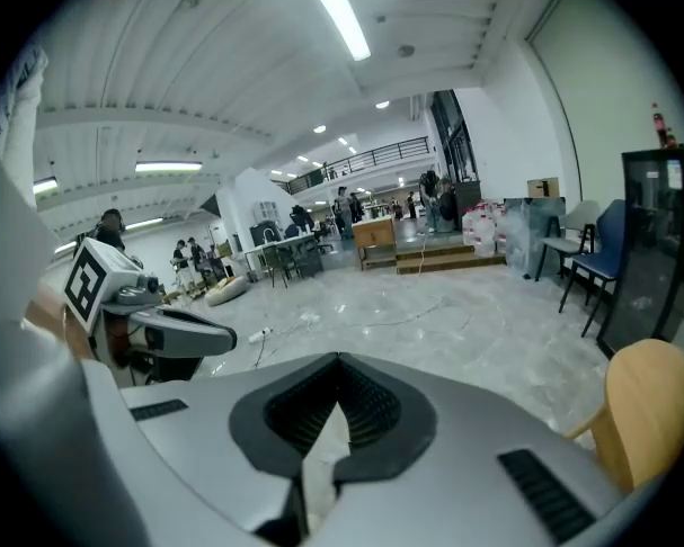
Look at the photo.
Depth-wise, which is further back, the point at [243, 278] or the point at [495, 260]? The point at [243, 278]
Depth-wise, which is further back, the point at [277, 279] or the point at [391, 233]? The point at [277, 279]
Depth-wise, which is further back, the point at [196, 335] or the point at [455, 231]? The point at [455, 231]
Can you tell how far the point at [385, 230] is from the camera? 2.39m
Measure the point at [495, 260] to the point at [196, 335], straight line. 2.62m
